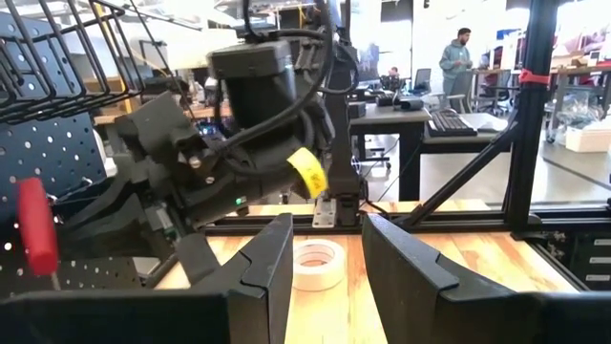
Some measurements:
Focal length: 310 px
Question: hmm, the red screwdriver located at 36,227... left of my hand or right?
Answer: left

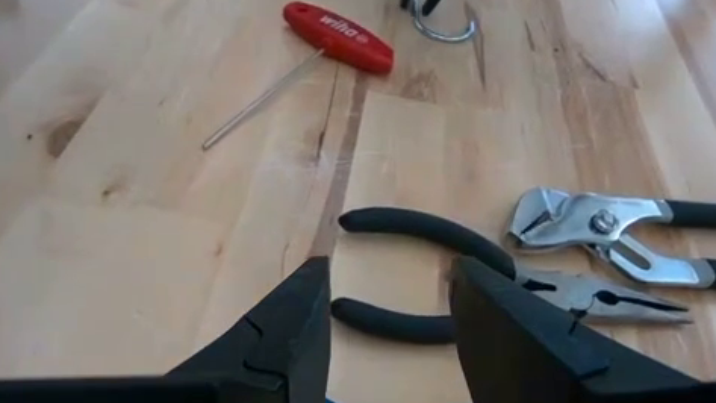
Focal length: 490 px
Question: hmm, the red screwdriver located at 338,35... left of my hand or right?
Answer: left

